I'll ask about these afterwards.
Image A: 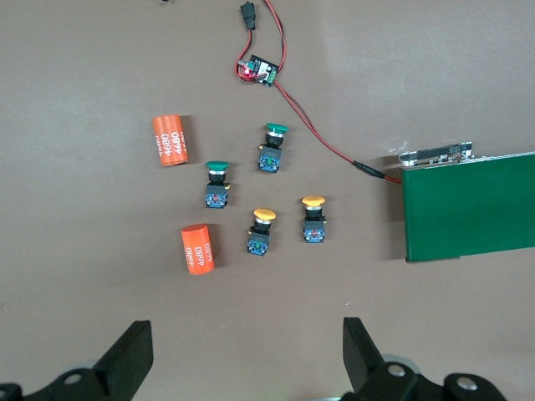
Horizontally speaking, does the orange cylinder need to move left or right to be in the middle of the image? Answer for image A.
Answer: Right
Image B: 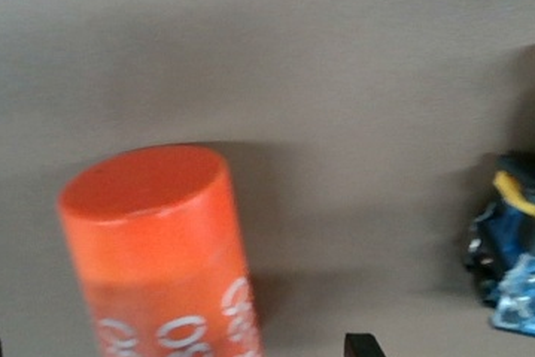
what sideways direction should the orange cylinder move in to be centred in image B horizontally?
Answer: Right
